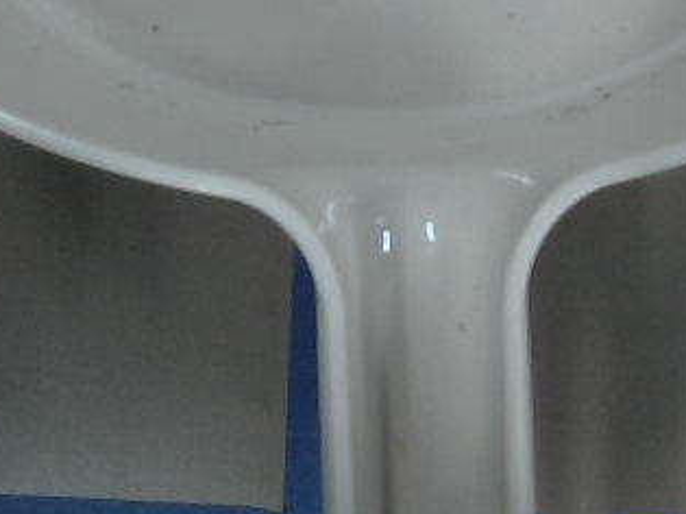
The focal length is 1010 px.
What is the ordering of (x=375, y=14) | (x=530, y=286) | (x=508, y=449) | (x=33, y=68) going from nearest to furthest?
(x=508, y=449) < (x=33, y=68) < (x=375, y=14) < (x=530, y=286)

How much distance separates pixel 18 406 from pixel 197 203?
6.2cm

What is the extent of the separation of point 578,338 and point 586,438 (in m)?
0.02

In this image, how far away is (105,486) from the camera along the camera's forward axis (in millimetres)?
232

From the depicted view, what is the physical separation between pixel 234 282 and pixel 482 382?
9.3 cm

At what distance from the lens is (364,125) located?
0.19 meters

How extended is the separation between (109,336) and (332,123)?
7.4 cm

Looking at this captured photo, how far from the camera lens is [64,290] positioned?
8.91 inches

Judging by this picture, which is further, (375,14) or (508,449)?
(375,14)

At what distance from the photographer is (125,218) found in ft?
0.73

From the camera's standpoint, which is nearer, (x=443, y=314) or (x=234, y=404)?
(x=443, y=314)

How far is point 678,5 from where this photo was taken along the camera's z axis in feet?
0.65

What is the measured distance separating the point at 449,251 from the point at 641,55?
0.08 m

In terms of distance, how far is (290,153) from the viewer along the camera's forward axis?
16.9cm

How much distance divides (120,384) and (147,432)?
1.3cm

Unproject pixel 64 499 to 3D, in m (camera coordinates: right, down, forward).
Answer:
(-0.064, 0.056, 0.232)

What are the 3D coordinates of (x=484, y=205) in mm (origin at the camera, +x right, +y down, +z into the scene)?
(21, -7, 148)

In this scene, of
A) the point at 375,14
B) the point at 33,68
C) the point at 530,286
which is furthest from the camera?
the point at 530,286

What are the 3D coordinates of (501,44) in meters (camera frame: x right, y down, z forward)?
(0.031, -0.042, 0.200)

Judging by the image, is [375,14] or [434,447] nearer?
[434,447]

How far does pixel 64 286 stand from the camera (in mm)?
226

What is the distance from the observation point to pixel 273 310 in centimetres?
22.6

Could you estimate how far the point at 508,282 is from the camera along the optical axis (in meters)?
0.15
